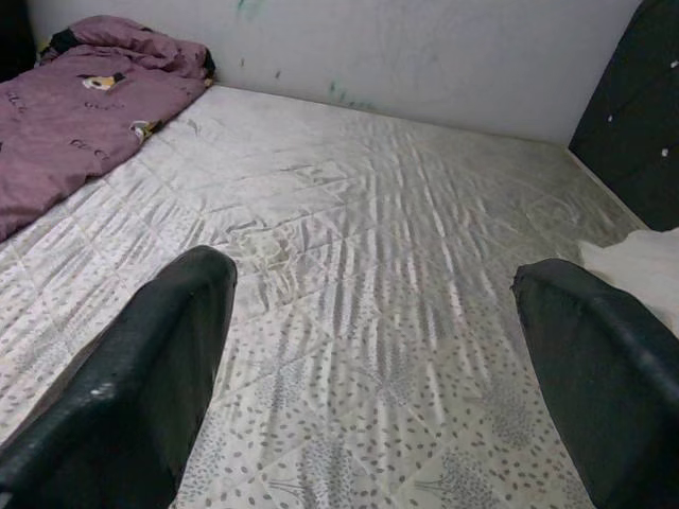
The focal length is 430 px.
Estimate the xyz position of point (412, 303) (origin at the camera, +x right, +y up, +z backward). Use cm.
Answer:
(12.0, -8.9, -70.6)

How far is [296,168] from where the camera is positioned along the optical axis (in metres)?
1.04

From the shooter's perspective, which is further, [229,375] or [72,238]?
[72,238]

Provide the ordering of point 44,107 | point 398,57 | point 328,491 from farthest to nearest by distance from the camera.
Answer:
point 398,57 → point 44,107 → point 328,491

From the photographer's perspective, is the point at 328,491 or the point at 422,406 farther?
the point at 422,406

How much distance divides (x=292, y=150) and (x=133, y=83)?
529mm

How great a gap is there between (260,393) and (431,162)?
2.868 feet

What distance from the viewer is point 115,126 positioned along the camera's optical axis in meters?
1.00

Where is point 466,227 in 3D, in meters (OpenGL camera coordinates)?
(0.280, 0.048, -0.944)

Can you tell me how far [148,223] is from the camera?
0.77 metres

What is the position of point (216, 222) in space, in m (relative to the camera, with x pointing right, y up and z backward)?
(-0.227, 0.051, -0.806)

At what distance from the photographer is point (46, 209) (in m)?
0.75

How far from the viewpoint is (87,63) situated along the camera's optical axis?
1.28m

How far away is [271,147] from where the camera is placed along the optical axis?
3.642ft

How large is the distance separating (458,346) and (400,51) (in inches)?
42.07

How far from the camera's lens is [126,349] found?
0.06m

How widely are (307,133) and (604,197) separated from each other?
0.85m

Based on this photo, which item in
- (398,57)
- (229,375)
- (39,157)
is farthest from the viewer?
(398,57)

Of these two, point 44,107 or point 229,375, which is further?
point 44,107

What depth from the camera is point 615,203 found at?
118.3 cm

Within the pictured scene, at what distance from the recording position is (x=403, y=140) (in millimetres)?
1308

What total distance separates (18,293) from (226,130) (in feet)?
2.25

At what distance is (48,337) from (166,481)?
1.929 ft
